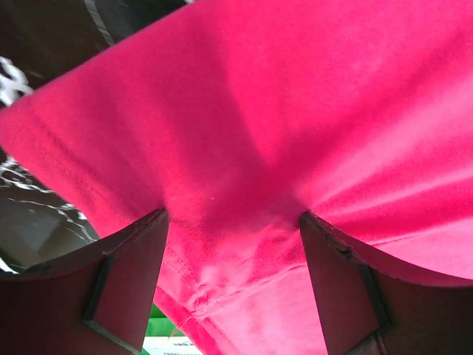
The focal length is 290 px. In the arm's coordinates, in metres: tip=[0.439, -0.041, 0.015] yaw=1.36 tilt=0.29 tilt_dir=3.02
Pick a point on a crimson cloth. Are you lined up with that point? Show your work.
Crimson cloth: pixel (240, 116)
Going straight down, the gripper lands at: (233, 217)
Gap right in the image: about 0.003 m
Gap up in the image: about 0.055 m
Image right, in the arm's axes = (cos(yaw), sin(yaw)) = (cos(1.36), sin(1.36)) = (0.209, 0.978)
Image up, in the arm's axes = (-sin(yaw), cos(yaw)) = (-0.978, 0.209)
Move = gap right * image right + gap up * image up = 0.003 * (0.209, 0.978) + 0.055 * (-0.978, 0.209) = (-0.053, 0.014) m
Goal = tip + move = (0.439, -0.041) + (-0.053, 0.014) = (0.386, -0.027) m
Length of the move = sqrt((-0.053)^2 + 0.014^2) = 0.055 m
Lined up (within 0.02 m)? 0.055 >= 0.02, so no
